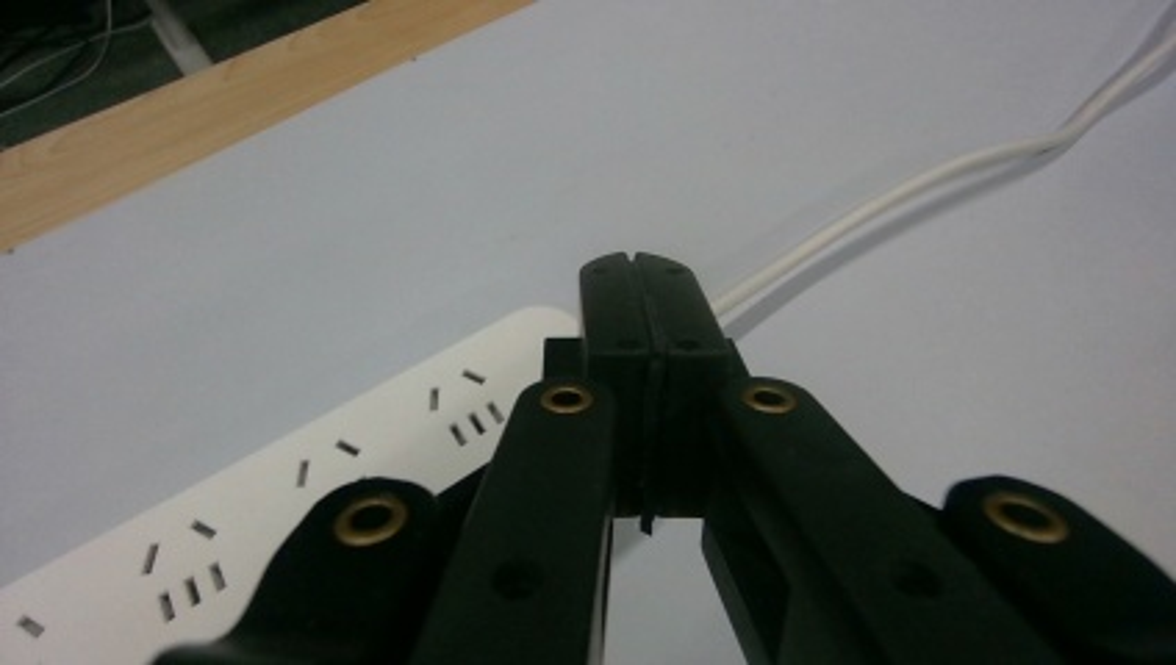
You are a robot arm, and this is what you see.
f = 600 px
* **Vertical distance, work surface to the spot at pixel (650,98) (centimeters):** 0
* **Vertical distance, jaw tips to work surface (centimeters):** 11
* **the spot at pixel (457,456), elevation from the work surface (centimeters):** 3
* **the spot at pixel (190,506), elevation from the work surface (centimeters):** 3
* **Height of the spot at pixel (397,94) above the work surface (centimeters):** 0
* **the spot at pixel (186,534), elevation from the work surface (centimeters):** 3
